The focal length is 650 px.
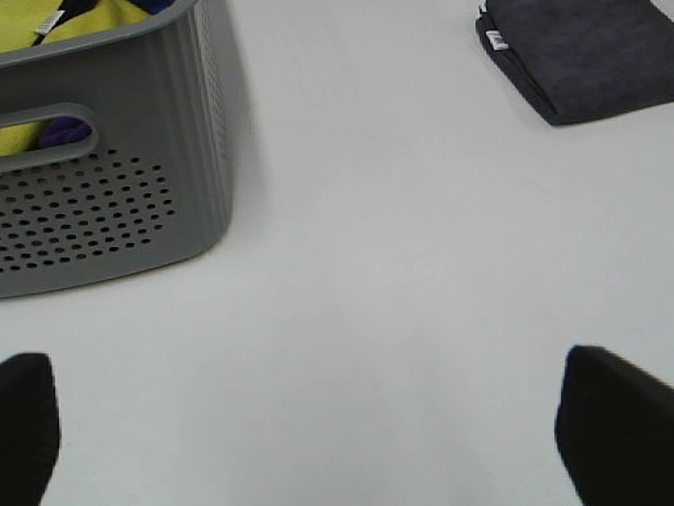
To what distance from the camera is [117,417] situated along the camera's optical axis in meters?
0.351

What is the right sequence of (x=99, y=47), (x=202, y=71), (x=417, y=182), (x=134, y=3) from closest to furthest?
(x=99, y=47)
(x=202, y=71)
(x=417, y=182)
(x=134, y=3)

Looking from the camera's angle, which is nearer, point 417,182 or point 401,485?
point 401,485

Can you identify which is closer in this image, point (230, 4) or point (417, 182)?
point (417, 182)

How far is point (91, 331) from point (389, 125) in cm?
25.6

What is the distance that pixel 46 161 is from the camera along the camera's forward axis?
312 mm

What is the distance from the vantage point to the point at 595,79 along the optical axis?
1.588 ft

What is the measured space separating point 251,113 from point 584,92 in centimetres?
24.6

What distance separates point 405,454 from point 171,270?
0.181m

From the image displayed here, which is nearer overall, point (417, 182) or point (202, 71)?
point (202, 71)

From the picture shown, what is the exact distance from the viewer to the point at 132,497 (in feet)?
1.071

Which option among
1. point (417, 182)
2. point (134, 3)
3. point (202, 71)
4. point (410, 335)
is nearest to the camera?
point (202, 71)

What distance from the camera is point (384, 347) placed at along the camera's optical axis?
375 millimetres

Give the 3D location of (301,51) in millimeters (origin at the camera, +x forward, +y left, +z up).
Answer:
(543, 30, 171)

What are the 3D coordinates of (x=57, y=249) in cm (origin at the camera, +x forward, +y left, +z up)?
(36.7, 16.1, 0.2)

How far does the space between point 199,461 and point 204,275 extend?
117 mm

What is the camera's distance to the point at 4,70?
10.63 inches

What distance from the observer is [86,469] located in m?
0.334

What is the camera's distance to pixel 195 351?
374mm

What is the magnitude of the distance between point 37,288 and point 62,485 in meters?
0.122

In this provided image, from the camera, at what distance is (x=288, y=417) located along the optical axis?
1.152ft

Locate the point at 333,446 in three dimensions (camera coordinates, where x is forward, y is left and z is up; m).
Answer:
(0.342, 0.002, -0.100)

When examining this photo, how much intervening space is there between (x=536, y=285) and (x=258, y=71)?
0.281m
